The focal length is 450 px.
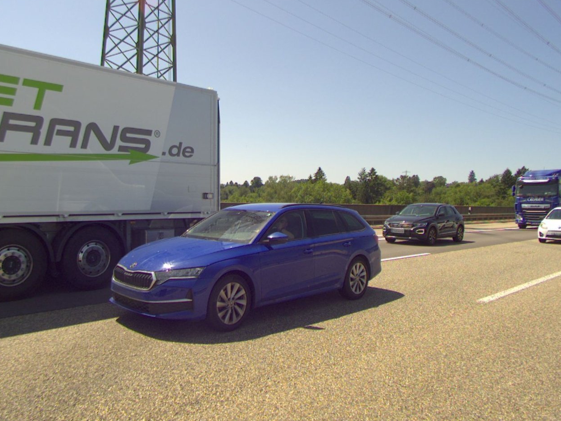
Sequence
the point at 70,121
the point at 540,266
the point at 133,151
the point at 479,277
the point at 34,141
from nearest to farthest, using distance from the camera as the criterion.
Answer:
the point at 34,141 < the point at 70,121 < the point at 133,151 < the point at 479,277 < the point at 540,266

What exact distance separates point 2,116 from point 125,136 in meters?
2.00

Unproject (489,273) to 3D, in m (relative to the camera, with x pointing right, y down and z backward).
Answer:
(4.39, 1.29, -10.26)

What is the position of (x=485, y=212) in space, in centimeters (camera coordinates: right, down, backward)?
(1758, 18, -4180)

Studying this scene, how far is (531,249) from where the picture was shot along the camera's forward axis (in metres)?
16.3

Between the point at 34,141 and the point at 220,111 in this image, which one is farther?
the point at 220,111

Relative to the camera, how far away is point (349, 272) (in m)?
7.00

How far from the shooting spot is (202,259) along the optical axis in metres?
5.01

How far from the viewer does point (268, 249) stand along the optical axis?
5.61 metres

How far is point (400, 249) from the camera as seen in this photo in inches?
599

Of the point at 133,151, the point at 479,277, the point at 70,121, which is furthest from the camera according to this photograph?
the point at 479,277

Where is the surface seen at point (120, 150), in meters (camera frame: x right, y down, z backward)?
(-2.74, -0.99, -7.35)

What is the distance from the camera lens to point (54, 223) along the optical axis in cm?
698

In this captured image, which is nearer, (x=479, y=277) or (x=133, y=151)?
(x=133, y=151)

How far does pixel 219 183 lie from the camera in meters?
9.01

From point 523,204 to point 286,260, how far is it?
101ft

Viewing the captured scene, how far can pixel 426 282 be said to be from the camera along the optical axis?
8.84m

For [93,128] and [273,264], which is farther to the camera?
[93,128]

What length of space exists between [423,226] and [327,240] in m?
11.3

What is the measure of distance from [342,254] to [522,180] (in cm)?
2989

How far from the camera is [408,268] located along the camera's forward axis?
34.8 feet

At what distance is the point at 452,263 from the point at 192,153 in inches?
285

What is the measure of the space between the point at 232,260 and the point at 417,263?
25.3 feet
